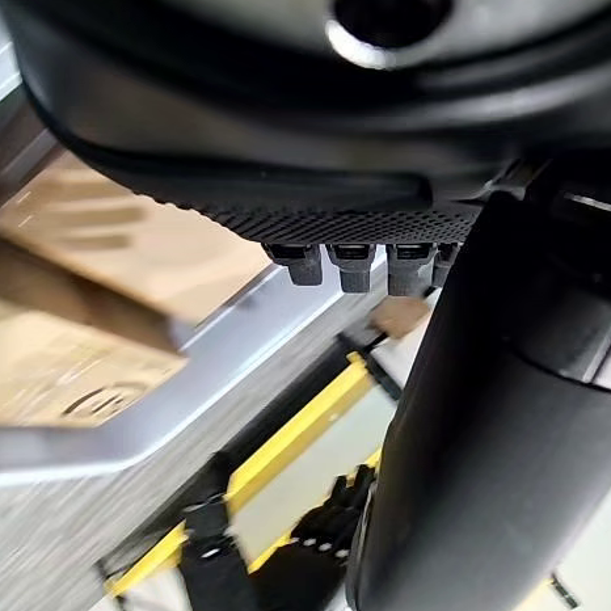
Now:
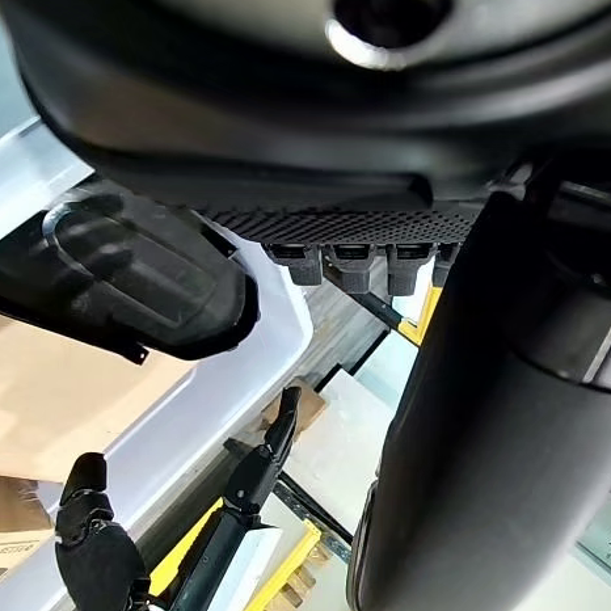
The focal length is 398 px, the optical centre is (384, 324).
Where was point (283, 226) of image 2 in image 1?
on the gripper
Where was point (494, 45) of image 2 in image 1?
on the gripper
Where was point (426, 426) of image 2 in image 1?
on the gripper
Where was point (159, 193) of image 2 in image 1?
on the gripper
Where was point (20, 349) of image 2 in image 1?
hidden
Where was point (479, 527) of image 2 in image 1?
on the gripper
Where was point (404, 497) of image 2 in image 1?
on the gripper
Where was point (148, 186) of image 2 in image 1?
on the gripper
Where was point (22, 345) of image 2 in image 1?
hidden
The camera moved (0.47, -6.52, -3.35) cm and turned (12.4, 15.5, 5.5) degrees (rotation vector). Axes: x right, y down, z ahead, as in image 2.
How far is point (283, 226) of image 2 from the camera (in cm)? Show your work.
In image 1: it moves with the camera, so can't triangulate
Depth by eye ≈ 8.7 cm
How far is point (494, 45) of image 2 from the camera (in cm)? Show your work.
In image 1: it moves with the camera, so can't triangulate
Depth by eye ≈ 4.1 cm
